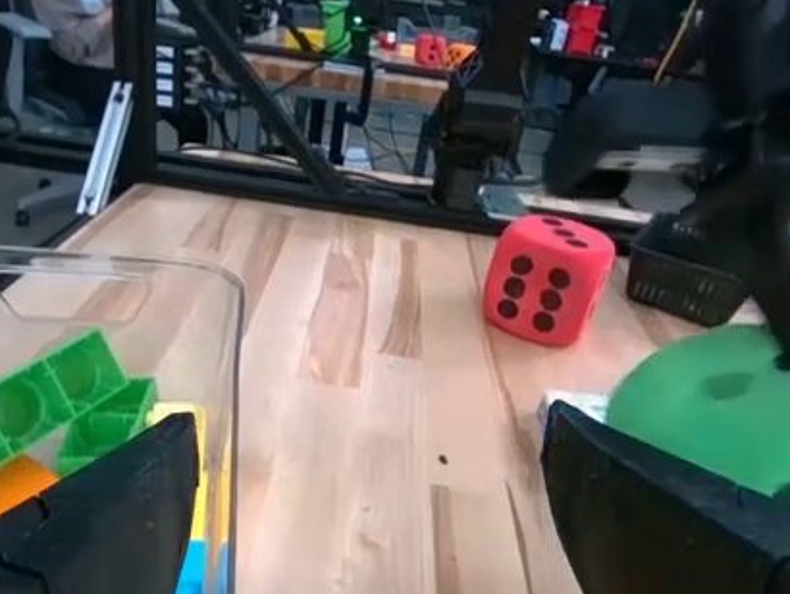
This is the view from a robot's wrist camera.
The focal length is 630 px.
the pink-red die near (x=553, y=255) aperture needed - 8.3 centimeters
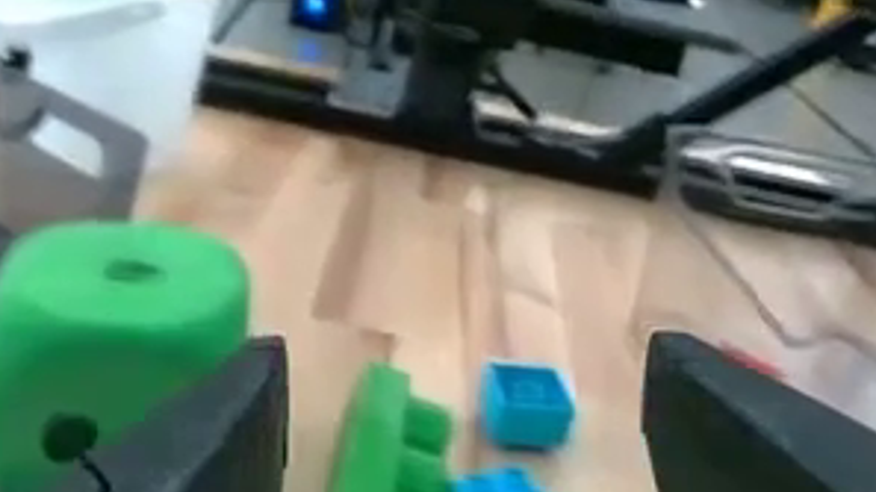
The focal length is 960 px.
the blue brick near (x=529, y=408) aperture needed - 3.7 centimeters
